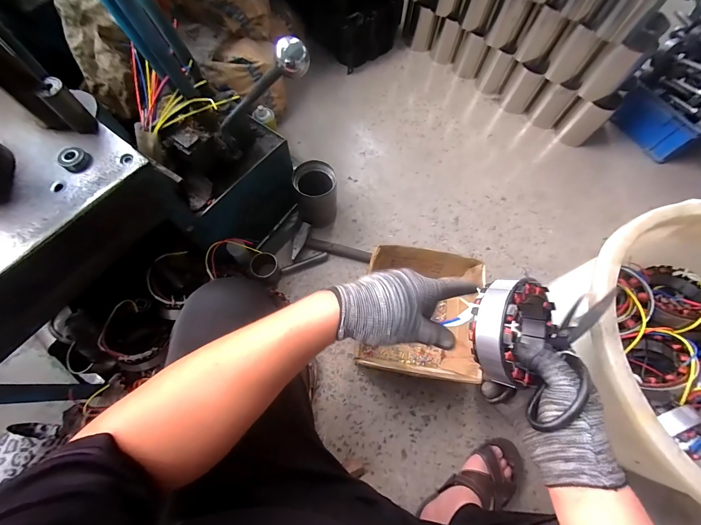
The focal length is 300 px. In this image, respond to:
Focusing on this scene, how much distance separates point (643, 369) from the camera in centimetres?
56.9

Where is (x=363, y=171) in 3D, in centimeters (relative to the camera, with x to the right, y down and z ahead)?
(4.4, -31.2, 102.2)

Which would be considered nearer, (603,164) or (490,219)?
(490,219)

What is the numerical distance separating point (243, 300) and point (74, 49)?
2.114ft

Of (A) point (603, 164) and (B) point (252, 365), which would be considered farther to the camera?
(A) point (603, 164)

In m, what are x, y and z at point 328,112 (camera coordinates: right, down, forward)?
(-0.089, -0.592, 1.186)

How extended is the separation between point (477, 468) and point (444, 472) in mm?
80

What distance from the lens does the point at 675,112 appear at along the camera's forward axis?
101.4cm

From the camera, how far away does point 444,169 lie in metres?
1.042

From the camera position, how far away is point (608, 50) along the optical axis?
34.54 inches

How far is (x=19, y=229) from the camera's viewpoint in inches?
16.85

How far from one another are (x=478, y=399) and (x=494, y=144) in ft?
3.298

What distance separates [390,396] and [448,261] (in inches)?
14.95

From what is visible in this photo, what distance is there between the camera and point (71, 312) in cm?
67.1

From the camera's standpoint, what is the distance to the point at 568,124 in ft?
3.560

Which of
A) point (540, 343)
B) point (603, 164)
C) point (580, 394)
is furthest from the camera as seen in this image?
point (603, 164)

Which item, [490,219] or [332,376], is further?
[490,219]

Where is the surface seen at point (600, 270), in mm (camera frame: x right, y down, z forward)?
(342, 12, 411)

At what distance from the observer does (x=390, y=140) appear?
108.7cm

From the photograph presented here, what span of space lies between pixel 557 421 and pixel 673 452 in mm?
167

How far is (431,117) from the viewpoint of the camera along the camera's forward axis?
1131mm

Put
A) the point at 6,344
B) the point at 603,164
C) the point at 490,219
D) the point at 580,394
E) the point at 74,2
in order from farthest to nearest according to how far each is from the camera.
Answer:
the point at 603,164, the point at 490,219, the point at 74,2, the point at 6,344, the point at 580,394

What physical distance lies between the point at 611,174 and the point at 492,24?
68.9 centimetres
